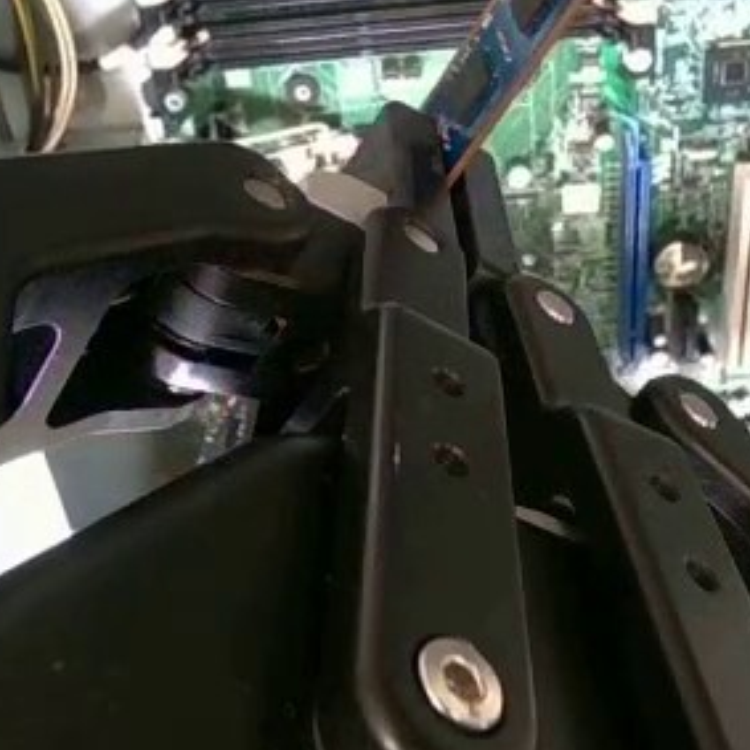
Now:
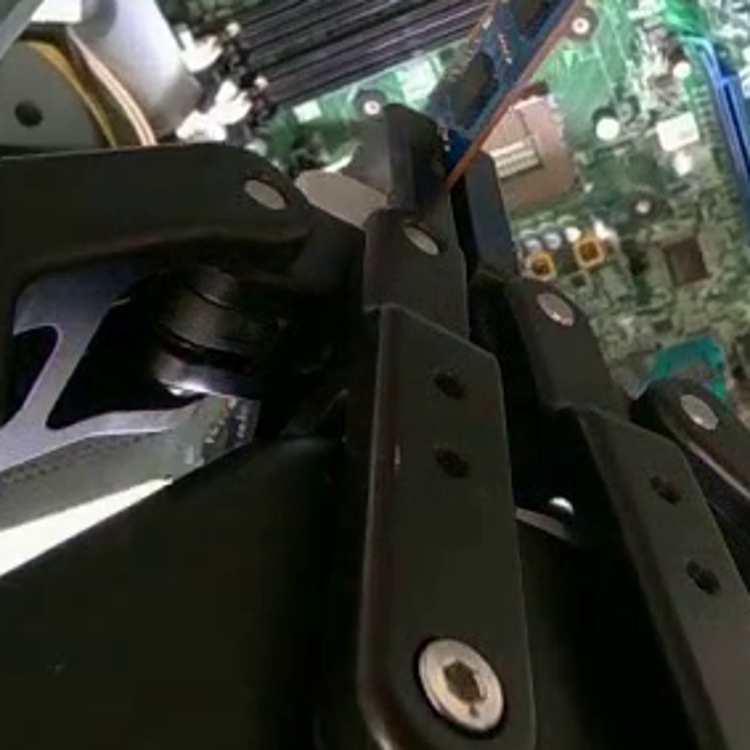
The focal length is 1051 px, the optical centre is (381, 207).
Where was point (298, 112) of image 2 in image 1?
[228, 76]
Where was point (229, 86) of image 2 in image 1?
[169, 30]
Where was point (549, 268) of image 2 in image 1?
hidden
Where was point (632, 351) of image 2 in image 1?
hidden
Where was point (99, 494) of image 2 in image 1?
out of view
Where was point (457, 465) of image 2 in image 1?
on the gripper
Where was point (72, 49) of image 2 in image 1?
out of view
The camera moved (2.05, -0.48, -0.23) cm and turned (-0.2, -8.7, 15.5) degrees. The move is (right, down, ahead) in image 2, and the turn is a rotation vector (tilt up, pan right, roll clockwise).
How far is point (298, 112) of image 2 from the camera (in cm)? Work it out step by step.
In image 1: (228, 76)
Lens distortion: small
Corrected for the turn = (228, 76) rotated by (0.2, 8.7, -15.5) degrees = (357, 98)
Disparity in x = 357 − 298 = 59 px
Pixels from centre = 357 − 381 = -24 px
Depth = (focal length × move right − pixels from centre × move ahead) ÷ disparity = (1051 × 2.05 − (-24) × (-0.23)) ÷ 59 = (2154.55 − 5.52) ÷ 59 = 2149.03 ÷ 59 = 36.4 cm
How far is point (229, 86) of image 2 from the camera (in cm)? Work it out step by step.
In image 1: (169, 30)
Lens distortion: small
Corrected for the turn = (169, 30) rotated by (0.2, 8.7, -15.5) degrees = (290, 71)
Disparity in x = 290 − 229 = 61 px
Pixels from centre = 290 − 381 = -91 px
Depth = (focal length × move right − pixels from centre × move ahead) ÷ disparity = (1051 × 2.05 − (-91) × (-0.23)) ÷ 61 = (2154.55 − 20.93) ÷ 61 = 2133.62 ÷ 61 = 35.0 cm
